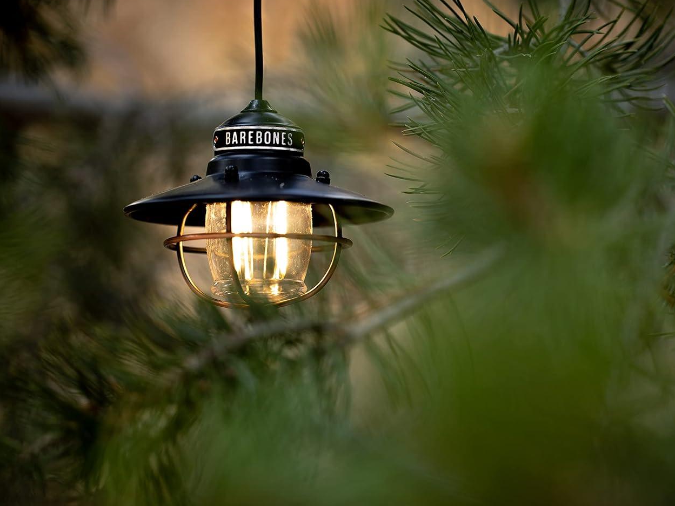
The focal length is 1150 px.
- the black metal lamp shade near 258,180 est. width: 0.201 m
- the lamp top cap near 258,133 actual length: 0.069 m
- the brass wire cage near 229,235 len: 0.137 m
